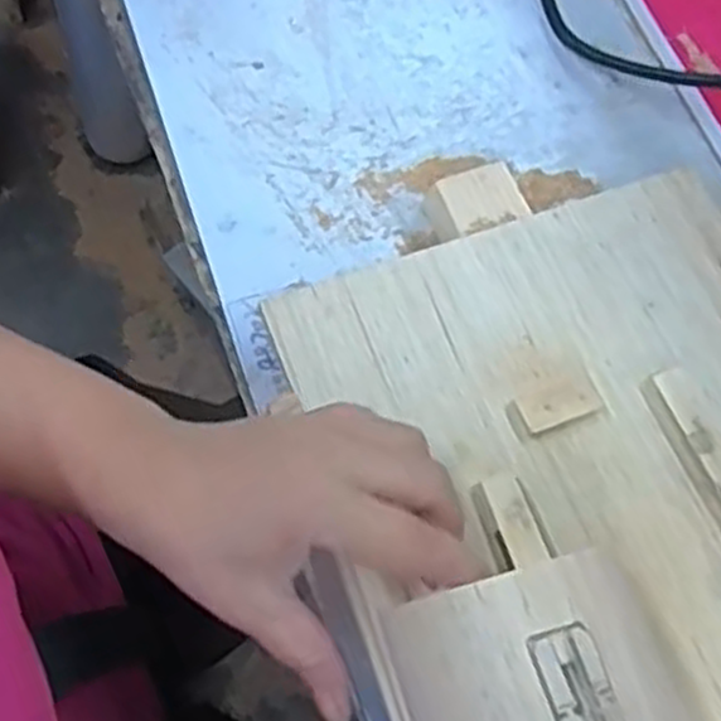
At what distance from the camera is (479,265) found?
422mm

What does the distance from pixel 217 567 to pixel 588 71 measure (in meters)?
0.329

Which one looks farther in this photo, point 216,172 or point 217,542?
point 216,172

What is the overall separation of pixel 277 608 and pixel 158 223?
2.962ft

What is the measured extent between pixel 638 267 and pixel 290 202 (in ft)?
0.515

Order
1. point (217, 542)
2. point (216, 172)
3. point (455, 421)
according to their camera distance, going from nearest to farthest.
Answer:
point (217, 542) < point (455, 421) < point (216, 172)

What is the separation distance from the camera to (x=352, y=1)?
0.491 metres

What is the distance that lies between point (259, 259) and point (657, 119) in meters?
0.220

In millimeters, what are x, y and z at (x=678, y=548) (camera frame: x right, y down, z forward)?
(119, 70, 402)

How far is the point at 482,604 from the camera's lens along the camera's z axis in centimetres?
29.8

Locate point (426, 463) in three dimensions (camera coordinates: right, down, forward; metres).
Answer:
(0.021, 0.035, 0.347)

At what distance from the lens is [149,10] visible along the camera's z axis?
1.542 ft

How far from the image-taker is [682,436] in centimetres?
40.9

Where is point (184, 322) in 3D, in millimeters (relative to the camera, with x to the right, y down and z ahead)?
(-218, -49, 1130)

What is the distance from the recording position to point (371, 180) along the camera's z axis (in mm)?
462

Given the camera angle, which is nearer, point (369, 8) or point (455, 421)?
point (455, 421)

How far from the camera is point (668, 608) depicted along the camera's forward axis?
393 mm

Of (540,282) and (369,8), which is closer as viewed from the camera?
(540,282)

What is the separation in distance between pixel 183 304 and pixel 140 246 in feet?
0.324

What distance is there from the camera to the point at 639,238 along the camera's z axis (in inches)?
17.30

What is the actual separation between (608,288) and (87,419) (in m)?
0.233

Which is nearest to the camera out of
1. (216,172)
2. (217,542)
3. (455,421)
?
(217,542)

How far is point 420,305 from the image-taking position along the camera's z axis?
414 millimetres
